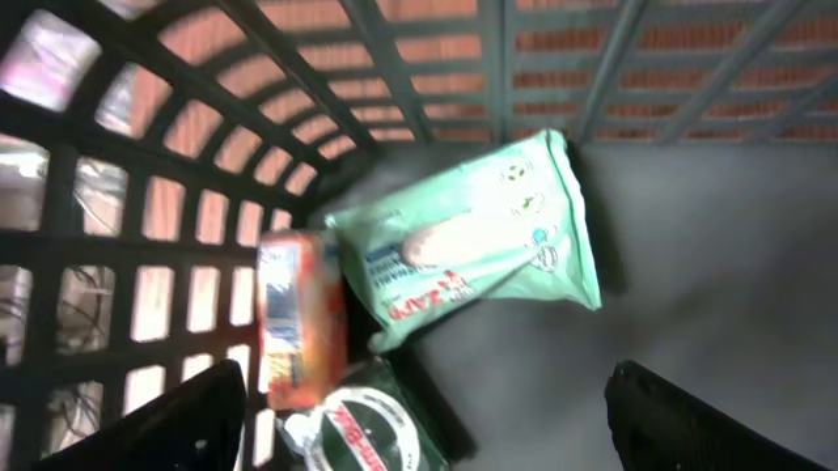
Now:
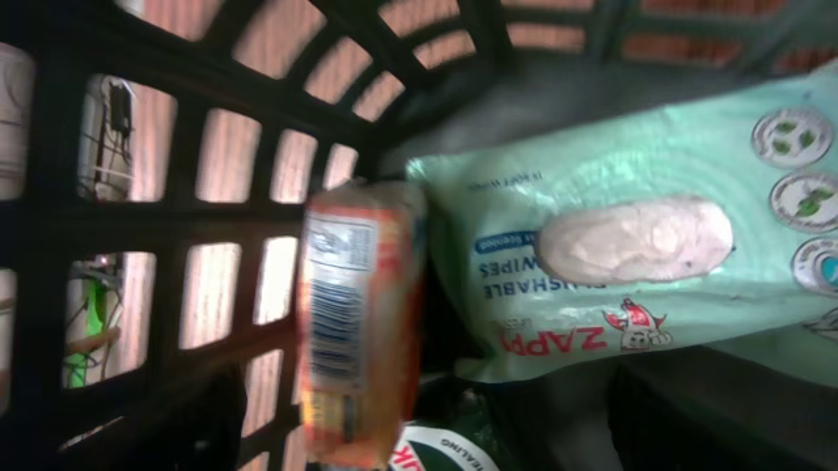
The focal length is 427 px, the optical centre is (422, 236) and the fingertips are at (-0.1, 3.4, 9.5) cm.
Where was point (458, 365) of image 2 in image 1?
[368, 341]
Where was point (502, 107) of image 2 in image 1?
[381, 177]
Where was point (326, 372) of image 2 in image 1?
[278, 340]
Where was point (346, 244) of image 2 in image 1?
[282, 258]
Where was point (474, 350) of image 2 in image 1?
[375, 325]
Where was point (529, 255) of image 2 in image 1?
[396, 257]
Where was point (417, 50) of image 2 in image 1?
[320, 149]
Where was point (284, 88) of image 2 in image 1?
[241, 177]
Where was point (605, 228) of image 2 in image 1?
[435, 234]
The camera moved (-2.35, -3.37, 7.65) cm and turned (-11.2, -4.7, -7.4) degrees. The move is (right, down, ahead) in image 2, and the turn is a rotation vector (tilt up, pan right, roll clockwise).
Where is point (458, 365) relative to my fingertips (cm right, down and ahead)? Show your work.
Same point in image 1: (368, 341)
Lens distortion: small
Corrected for the turn = (368, 341) rotated by (11.2, 4.7, 7.4) degrees = (397, 250)
Parallax in y = 250 - 365 = -115 px
Pixels from centre = 250 - 236 = 14 px
Depth = (focal length * move down - pixels from centre * move ahead) / parallax = (427 * (-3.37) - 14 * 7.65) / (-115) = (-1438.99 - 107.1) / (-115) = -1546.09 / (-115) = 13.4 cm
Right of the camera = (x - centre x) * depth / focal length = (458 - 422) * 13.4 / 427 = 1.1 cm
Down from the camera = (y - centre y) * depth / focal length = (365 - 236) * 13.4 / 427 = 4.0 cm
From the fingertips = (right, down, depth) - fingertips = (1.1, 4.0, 13.4) - (-0.1, 3.4, 9.5) = (1.2, 0.6, 3.9) cm
Between the fingers? no
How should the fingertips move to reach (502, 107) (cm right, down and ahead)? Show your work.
Same point in image 1: (381, 177)
Lens distortion: small
Corrected for the turn = (381, 177) rotated by (11.2, 4.7, 7.4) degrees = (429, 86)
Parallax in x = 429 - 502 = -73 px
Pixels from centre = 429 - 422 = 7 px
Depth = (focal length * move right - pixels from centre * move ahead) / parallax = (427 * (-2.35) - 7 * 7.65) / (-73) = (-1003.45 - 53.55) / (-73) = -1057 / (-73) = 14.5 cm
Right of the camera = (x - centre x) * depth / focal length = (502 - 422) * 14.5 / 427 = 2.7 cm
Down from the camera = (y - centre y) * depth / focal length = (107 - 236) * 14.5 / 427 = -4.4 cm
From the fingertips = (right, down, depth) - fingertips = (2.7, -4.4, 14.5) - (-0.1, 3.4, 9.5) = (2.8, -7.8, 5.0) cm
Between the fingers? no
